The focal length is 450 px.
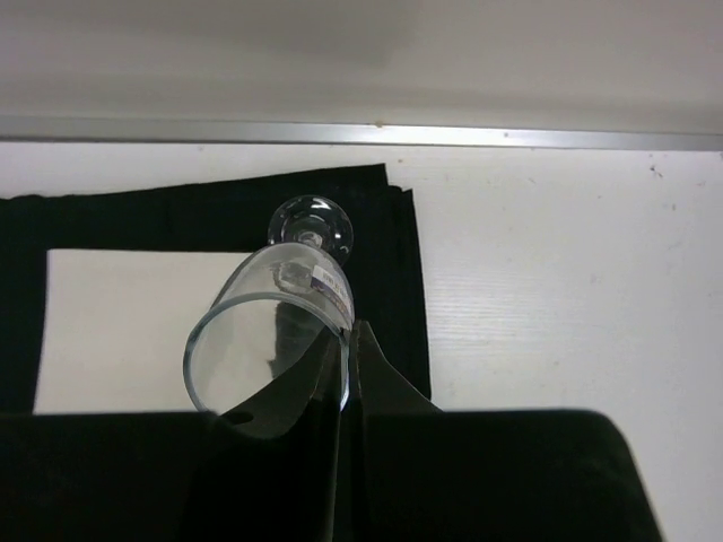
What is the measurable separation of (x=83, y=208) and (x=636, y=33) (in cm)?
48.4

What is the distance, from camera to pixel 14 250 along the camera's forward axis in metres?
0.41

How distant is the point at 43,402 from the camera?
1.259 ft

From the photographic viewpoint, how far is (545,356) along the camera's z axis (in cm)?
42.9

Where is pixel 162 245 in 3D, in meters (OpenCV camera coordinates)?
(-0.188, -0.027, 0.415)

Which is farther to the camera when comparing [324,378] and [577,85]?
[577,85]

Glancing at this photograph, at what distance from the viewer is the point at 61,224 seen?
1.363 feet

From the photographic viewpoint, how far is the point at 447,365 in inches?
16.64

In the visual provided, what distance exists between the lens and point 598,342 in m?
0.43

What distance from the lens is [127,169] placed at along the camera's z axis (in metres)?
0.44

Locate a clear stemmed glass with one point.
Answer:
[276,339]

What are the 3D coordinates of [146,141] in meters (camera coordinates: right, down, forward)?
(-0.223, -0.136, 0.455)

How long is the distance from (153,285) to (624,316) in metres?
0.45

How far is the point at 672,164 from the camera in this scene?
18.58 inches

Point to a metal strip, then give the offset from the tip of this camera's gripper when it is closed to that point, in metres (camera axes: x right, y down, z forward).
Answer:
(363, 134), offset (0.005, -0.162, 0.308)

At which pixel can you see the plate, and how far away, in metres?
[124, 326], 0.397 metres

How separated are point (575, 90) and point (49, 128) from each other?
1.660 feet

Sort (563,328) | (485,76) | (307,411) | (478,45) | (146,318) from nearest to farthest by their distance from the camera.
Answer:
1. (307,411)
2. (478,45)
3. (485,76)
4. (146,318)
5. (563,328)

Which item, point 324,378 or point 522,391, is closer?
point 324,378

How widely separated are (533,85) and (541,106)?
0.140 feet
